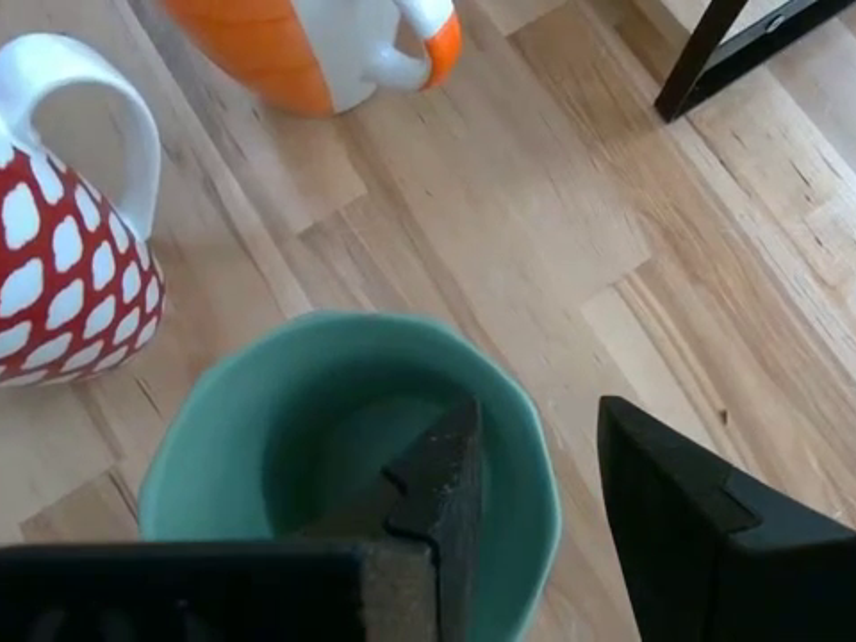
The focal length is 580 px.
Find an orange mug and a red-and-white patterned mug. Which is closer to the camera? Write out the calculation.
Orange mug: at (307, 50), depth ≈ 18.6 cm
Red-and-white patterned mug: at (34, 268), depth ≈ 14.9 cm
Comparison: 14.9 < 18.6
Answer: red-and-white patterned mug
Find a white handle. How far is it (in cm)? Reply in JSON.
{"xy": [45, 61], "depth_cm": 14.5}
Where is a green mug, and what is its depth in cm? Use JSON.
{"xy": [314, 403], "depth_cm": 17.8}
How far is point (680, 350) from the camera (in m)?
0.23
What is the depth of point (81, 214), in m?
0.17
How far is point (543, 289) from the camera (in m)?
0.23
